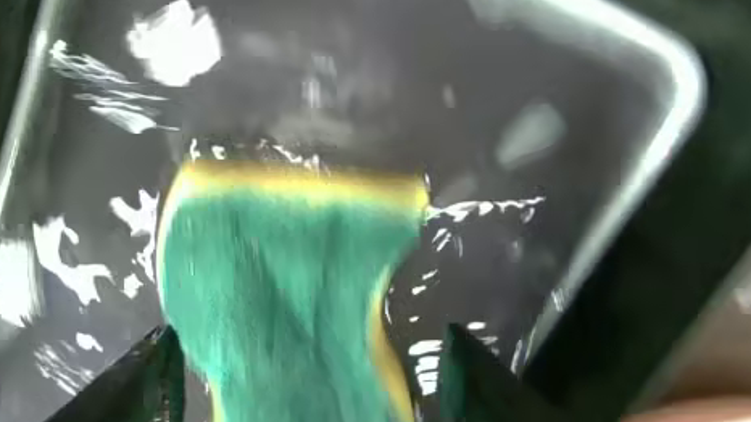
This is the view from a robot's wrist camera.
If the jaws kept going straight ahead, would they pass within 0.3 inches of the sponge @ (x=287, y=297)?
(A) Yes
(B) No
B
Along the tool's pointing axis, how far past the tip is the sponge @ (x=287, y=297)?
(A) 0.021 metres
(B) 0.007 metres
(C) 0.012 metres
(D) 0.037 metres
D
